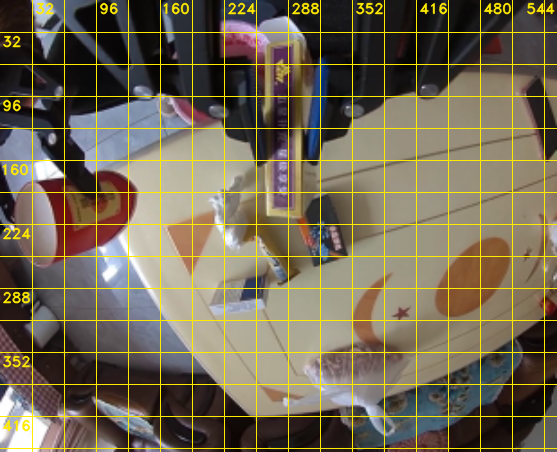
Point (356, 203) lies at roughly 33.4 cm from the camera.
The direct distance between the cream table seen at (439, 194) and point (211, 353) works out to 54.0 cm.
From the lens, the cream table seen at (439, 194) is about 31.8 cm away.
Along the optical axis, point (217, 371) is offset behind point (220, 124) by 21.7 cm.
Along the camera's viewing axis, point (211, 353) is 48.7 cm out.
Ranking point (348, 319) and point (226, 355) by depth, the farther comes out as point (226, 355).
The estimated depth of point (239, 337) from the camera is 45.7 cm.
